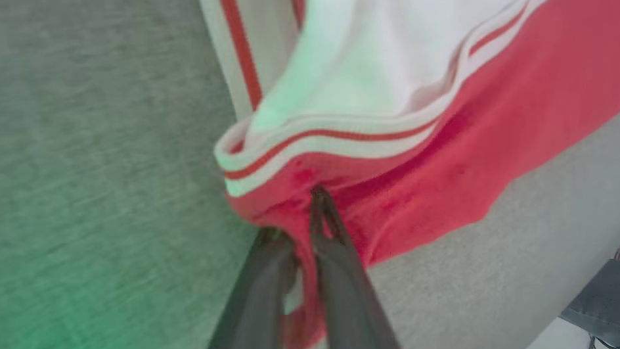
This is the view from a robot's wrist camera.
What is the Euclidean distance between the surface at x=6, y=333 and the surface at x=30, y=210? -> approx. 3.2 cm
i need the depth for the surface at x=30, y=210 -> approx. 7.4 cm
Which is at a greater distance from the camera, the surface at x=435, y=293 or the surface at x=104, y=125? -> the surface at x=435, y=293
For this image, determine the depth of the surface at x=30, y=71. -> approx. 6.8 cm
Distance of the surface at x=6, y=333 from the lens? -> approx. 7.8 cm
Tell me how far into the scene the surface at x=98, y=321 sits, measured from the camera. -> approx. 8.7 cm
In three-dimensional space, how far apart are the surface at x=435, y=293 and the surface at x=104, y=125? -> approx. 14.1 cm
